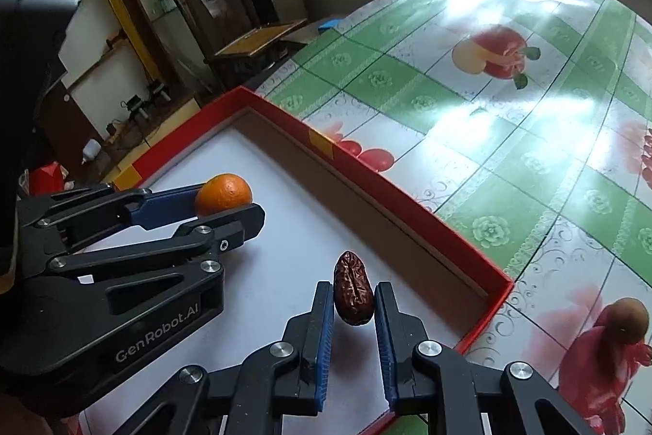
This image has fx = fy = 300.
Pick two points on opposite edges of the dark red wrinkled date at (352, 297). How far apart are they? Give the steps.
Physical size ≈ 3.3 cm
Edge pixels: (343, 252), (359, 325)
Size in pixels = √((359 − 343)² + (325 − 252)²) = 75 px
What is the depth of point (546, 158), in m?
0.173
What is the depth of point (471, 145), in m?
0.194
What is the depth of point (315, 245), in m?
0.164
